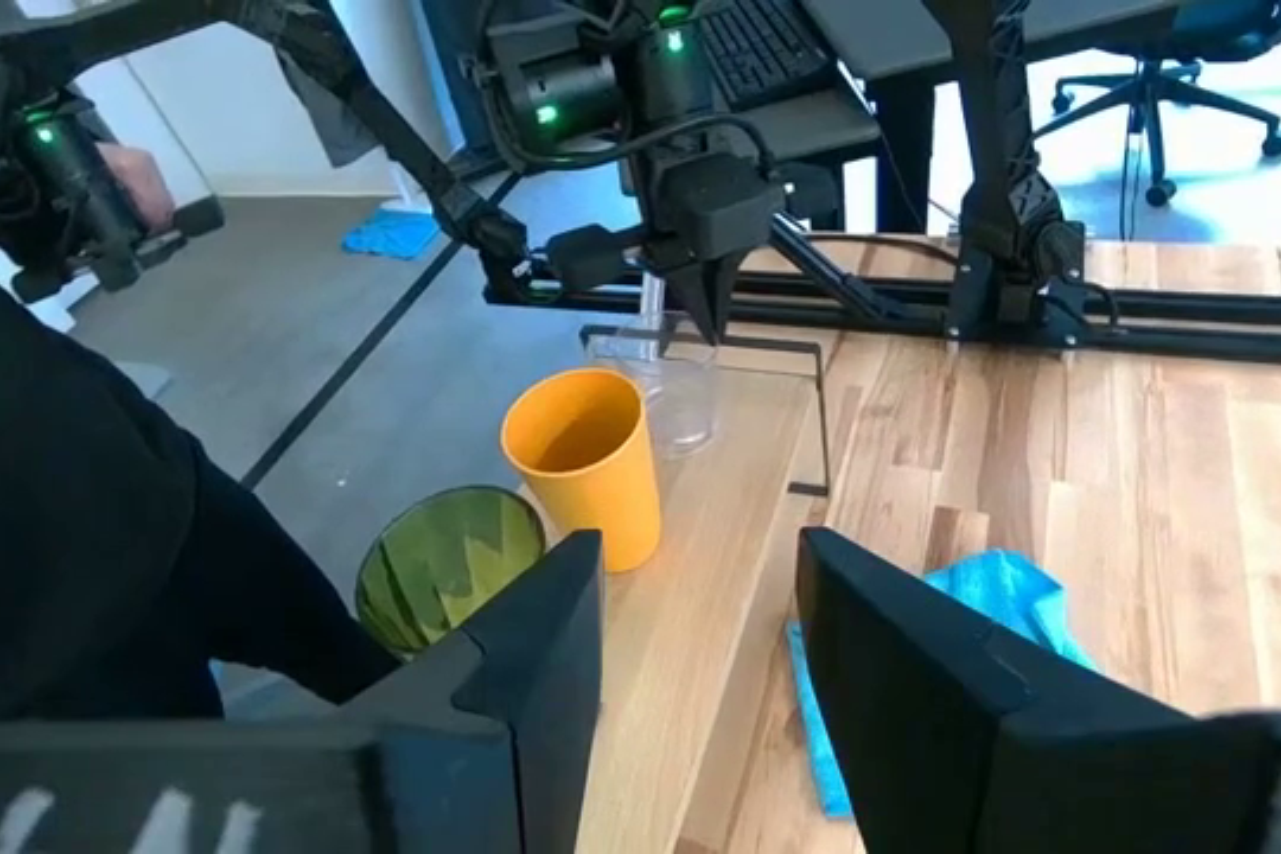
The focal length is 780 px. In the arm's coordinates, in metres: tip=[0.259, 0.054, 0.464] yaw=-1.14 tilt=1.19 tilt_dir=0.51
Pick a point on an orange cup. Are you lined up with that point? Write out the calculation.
Orange cup: pixel (587, 440)
Going straight down, the gripper lands: below the image
Error right in the image ≈ -0.089 m
Error up in the image ≈ 0.288 m
Image right, in the arm's axes = (cos(yaw), sin(yaw)) = (cos(-1.14), sin(-1.14)) = (0.418, -0.909)
Image up, in the arm's axes = (-sin(yaw), cos(yaw)) = (0.909, 0.418)
Move = error right · image right + error up · image up = -0.089 · (0.418, -0.909) + 0.288 · (0.909, 0.418) = (0.225, 0.201) m
Goal = tip + move = (0.259, 0.054) + (0.225, 0.201) = (0.484, 0.255) m
Length of the move = √(0.225² + 0.201²) = 0.302 m
Lined up (within 0.02 m)? 0.302 ≥ 0.02, so no
